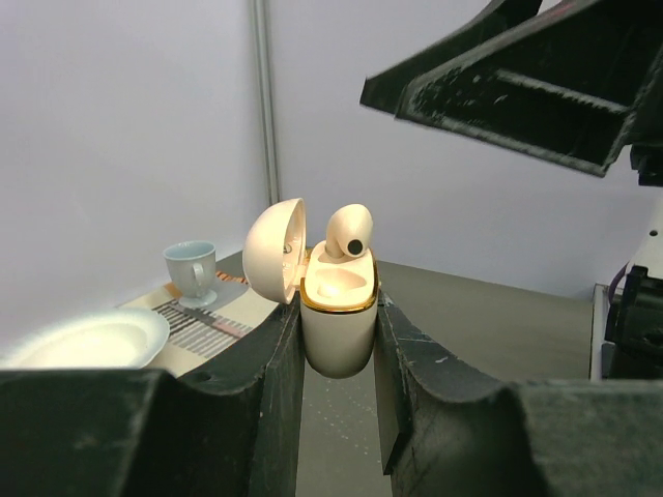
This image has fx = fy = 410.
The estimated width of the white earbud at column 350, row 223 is 15 mm.
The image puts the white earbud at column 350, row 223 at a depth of 132 mm.
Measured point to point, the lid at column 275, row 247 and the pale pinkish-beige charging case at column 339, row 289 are 23 mm apart.
